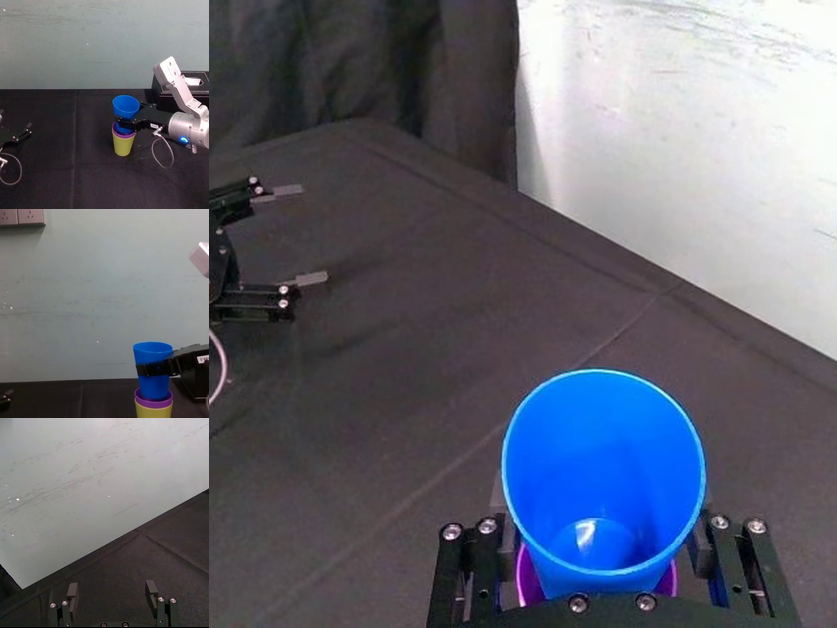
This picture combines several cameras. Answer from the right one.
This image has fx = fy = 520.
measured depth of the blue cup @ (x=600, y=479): 7.4 inches
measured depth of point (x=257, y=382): 16.3 inches
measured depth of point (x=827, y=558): 11.3 inches
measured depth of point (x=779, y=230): 26.2 inches
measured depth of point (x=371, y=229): 22.5 inches
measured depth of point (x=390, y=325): 18.0 inches
